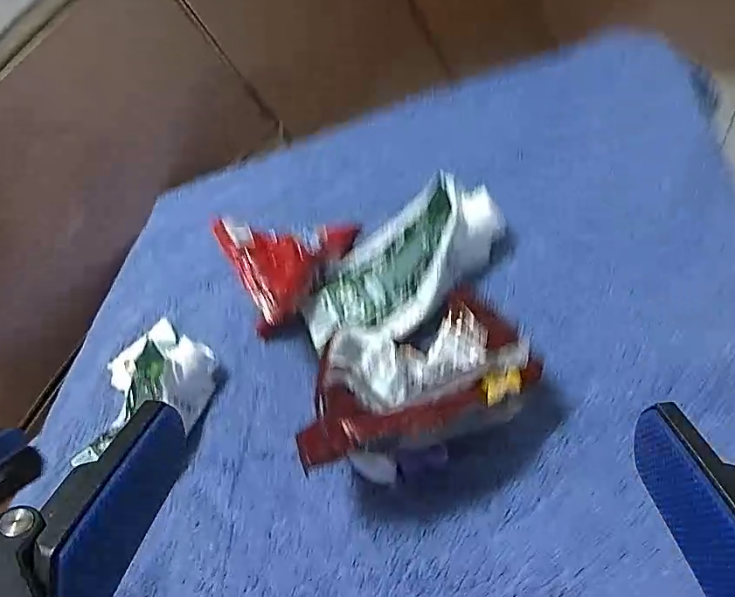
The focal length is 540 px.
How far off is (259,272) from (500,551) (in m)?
0.199

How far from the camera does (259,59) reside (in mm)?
653

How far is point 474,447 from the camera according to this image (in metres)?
0.230

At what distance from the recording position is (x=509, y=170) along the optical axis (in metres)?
0.326

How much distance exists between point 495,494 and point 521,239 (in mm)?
142

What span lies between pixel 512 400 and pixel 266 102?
595 mm

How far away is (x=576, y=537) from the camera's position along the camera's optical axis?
0.182 m

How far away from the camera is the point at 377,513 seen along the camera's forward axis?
234 millimetres

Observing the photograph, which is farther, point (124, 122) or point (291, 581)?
point (124, 122)

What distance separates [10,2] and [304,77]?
1.353 ft

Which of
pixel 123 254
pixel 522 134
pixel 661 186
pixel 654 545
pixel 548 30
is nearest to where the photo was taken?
pixel 654 545

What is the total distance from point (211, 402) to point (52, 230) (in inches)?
14.95

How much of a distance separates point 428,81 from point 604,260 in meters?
0.670

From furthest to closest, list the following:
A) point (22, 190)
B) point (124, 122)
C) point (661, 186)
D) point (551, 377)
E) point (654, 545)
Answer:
1. point (124, 122)
2. point (22, 190)
3. point (661, 186)
4. point (551, 377)
5. point (654, 545)

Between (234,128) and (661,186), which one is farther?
(234,128)

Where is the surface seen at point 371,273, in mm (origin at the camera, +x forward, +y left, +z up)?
(316, -3, 15)

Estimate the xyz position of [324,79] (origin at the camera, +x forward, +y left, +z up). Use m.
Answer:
(0.718, 0.064, 0.308)

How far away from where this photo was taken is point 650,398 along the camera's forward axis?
0.647 feet

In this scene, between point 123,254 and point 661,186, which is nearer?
point 661,186

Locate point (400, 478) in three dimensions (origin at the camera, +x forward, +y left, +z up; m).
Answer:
(0.238, -0.014, -0.083)

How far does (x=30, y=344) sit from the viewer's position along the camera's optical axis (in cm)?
58.6

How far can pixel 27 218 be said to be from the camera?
0.541 metres

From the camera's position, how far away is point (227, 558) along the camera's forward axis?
26.1 centimetres
